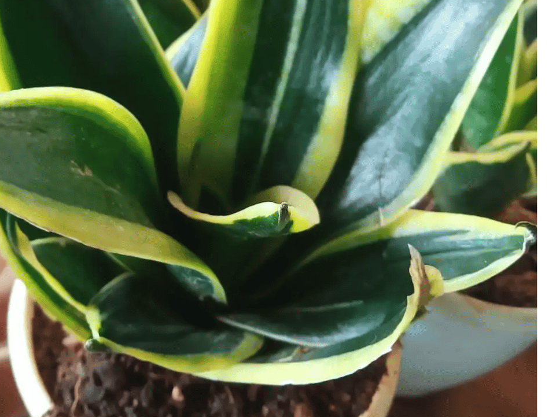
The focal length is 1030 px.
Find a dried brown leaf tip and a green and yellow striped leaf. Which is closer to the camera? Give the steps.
Dried brown leaf tip: at (424, 279), depth ≈ 20.7 cm
Green and yellow striped leaf: at (275, 43), depth ≈ 24.5 cm
Comparison: 20.7 < 24.5
Answer: dried brown leaf tip
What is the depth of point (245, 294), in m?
0.280
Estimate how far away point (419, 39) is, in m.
0.237
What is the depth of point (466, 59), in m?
0.229
